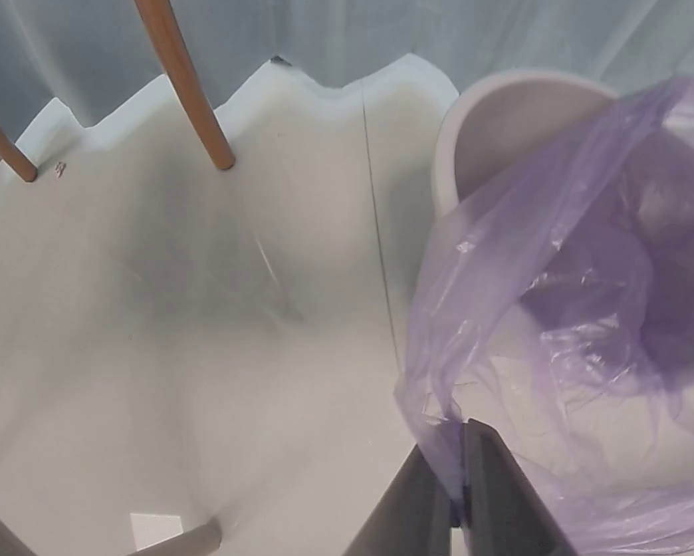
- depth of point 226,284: 15.6 in
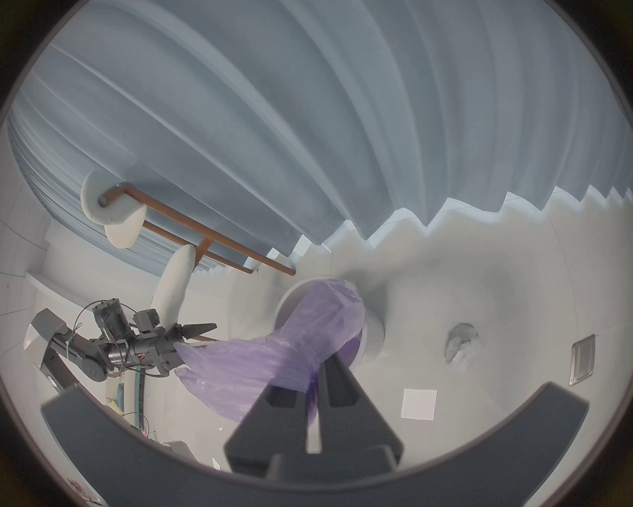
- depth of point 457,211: 17.9 in
